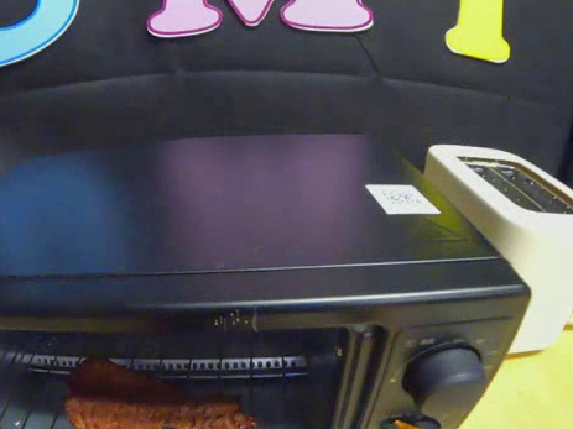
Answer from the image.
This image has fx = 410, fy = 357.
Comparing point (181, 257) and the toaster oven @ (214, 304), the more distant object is point (181, 257).
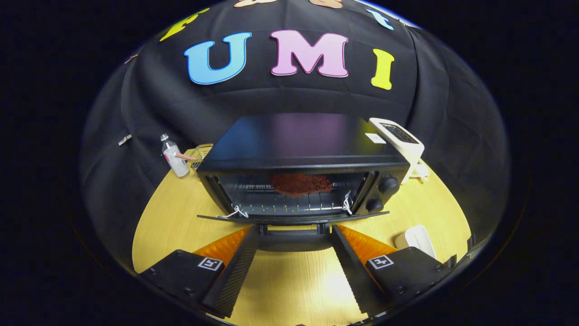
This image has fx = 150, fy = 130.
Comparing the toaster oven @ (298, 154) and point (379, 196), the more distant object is point (379, 196).
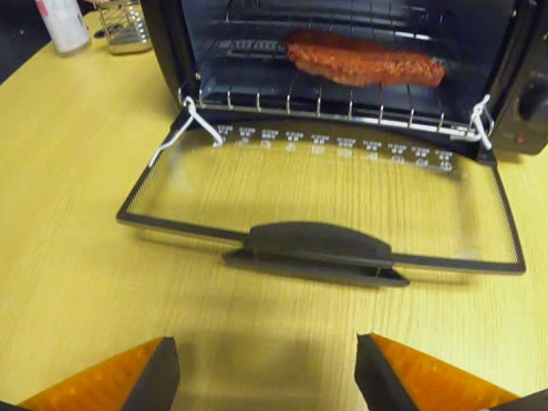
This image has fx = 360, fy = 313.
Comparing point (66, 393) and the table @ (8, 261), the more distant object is the table @ (8, 261).
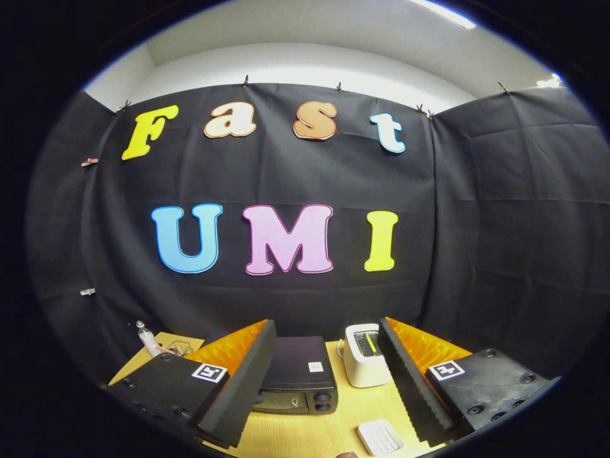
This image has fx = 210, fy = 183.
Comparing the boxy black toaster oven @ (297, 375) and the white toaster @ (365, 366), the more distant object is the white toaster.
